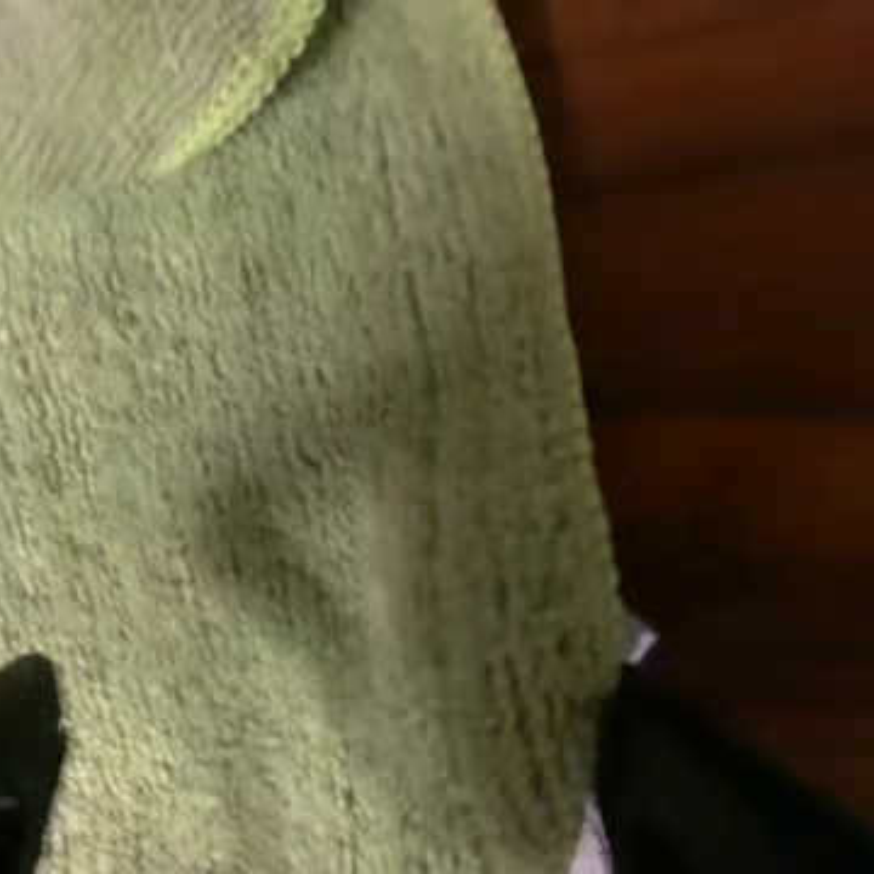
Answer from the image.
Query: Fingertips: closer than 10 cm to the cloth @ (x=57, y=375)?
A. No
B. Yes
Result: B. Yes
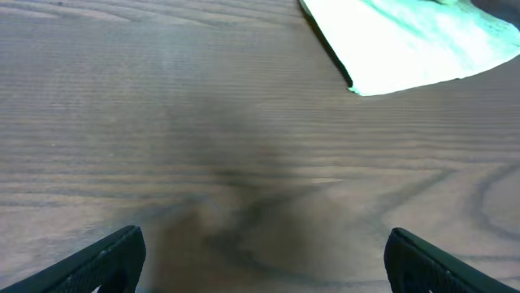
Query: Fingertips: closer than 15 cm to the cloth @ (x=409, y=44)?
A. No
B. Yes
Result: A. No
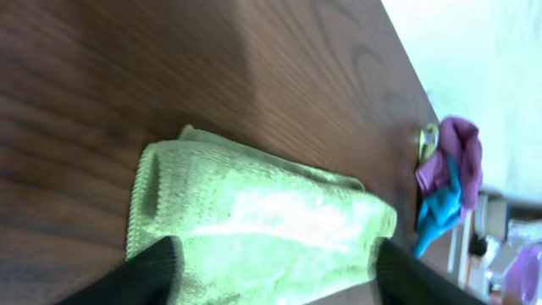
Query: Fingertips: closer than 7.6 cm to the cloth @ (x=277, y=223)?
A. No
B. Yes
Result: A. No
